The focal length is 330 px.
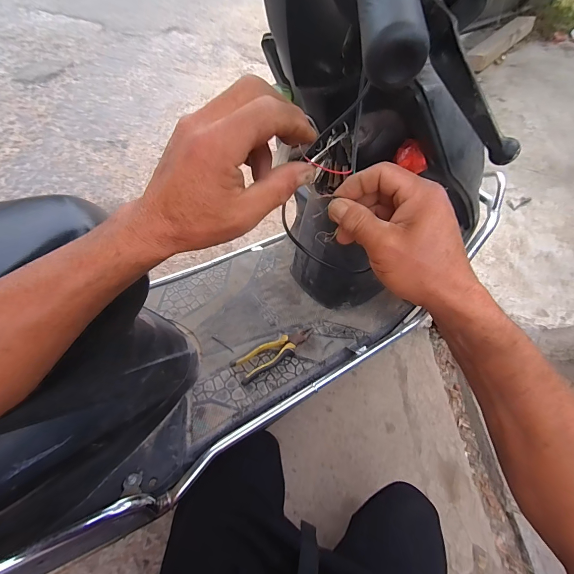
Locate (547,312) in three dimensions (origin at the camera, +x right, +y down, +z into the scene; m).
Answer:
(0.852, 0.084, 1.101)

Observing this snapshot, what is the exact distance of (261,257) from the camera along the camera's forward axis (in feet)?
2.909

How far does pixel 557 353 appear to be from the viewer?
112.1cm

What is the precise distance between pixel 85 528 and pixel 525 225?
1.686m

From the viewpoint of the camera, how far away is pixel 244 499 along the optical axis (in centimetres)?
62.9

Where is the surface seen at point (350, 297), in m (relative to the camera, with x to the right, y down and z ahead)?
(0.145, 0.024, 0.762)

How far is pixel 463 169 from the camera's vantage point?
0.483 metres

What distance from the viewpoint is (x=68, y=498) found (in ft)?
1.479

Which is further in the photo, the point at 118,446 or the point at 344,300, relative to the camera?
the point at 344,300

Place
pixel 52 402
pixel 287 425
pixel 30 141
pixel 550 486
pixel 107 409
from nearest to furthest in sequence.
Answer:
1. pixel 550 486
2. pixel 52 402
3. pixel 107 409
4. pixel 287 425
5. pixel 30 141

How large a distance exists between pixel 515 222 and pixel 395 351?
2.658 feet

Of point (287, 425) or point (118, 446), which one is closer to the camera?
point (118, 446)

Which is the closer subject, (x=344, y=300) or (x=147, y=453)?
(x=147, y=453)

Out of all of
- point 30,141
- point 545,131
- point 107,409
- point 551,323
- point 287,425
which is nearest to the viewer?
point 107,409

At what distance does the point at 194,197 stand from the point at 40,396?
0.330 metres

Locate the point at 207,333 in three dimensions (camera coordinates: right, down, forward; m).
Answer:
(-0.176, 0.103, 0.708)

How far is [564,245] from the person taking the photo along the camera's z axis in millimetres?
1304

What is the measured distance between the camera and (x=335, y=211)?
0.274 metres

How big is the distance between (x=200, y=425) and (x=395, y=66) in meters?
0.582

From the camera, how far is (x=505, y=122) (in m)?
2.040

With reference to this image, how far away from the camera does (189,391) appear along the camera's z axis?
2.011ft

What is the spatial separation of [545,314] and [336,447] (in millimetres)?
812

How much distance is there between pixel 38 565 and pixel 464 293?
0.538 meters
